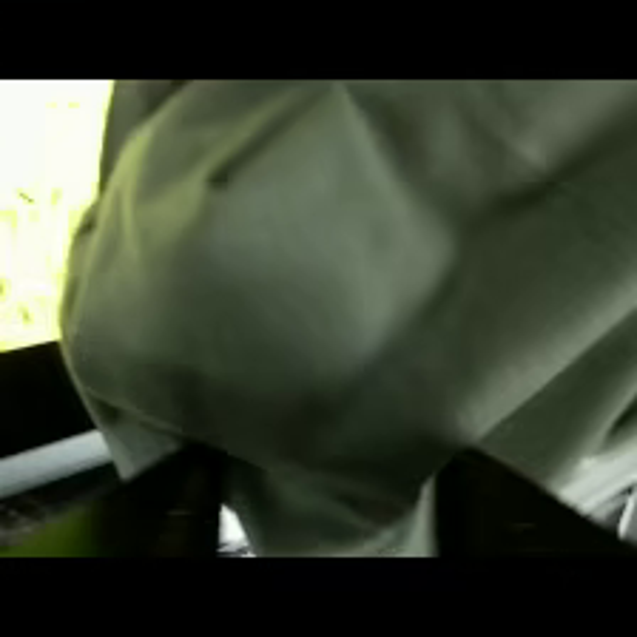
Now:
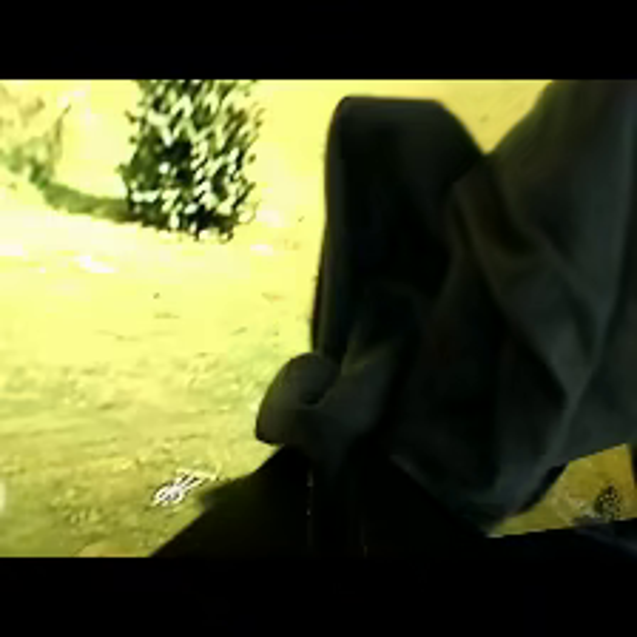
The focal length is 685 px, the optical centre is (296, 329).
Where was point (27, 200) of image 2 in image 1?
out of view
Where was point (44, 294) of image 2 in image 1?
out of view
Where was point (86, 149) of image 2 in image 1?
out of view
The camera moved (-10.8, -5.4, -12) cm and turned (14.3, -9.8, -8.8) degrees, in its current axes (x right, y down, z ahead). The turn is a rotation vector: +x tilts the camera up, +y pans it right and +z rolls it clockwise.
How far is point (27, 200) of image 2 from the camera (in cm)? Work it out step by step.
In image 1: out of view, so can't triangulate
Estimated depth ≈ 18.8 cm
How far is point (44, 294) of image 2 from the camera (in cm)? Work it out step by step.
In image 1: out of view, so can't triangulate
Estimated depth ≈ 19.7 cm
